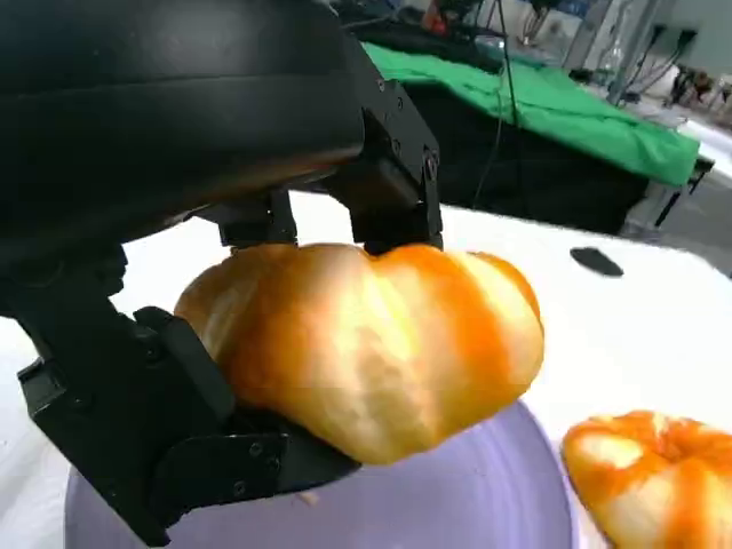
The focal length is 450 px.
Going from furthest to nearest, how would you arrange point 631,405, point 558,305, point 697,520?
point 558,305 > point 631,405 > point 697,520

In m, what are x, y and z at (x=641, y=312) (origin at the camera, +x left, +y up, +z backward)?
(-0.249, -0.034, -0.414)

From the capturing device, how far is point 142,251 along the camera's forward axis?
1.038 feet

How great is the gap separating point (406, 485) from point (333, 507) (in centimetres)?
3.6

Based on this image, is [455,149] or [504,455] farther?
[455,149]

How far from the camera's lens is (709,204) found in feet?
2.533

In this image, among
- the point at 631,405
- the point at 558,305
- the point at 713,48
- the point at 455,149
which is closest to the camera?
the point at 631,405

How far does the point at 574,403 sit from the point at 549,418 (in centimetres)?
2.8

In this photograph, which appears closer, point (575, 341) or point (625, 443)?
point (625, 443)

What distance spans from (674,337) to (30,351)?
465 mm

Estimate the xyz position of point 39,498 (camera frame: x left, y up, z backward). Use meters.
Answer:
(0.126, -0.085, -0.169)

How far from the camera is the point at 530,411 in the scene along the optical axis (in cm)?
22.8

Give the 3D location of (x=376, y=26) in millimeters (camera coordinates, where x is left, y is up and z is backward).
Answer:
(-10, 515, -921)

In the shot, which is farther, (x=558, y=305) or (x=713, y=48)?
(x=713, y=48)

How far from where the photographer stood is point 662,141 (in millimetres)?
733

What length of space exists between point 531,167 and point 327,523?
68.2 centimetres

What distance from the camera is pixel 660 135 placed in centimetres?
74.5

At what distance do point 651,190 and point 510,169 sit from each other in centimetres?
24.6

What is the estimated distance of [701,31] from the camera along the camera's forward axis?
3.319 ft

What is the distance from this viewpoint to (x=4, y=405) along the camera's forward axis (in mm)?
197

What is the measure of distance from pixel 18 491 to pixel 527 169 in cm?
73.9

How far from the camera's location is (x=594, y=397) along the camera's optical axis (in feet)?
0.967

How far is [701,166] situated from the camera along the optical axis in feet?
2.399
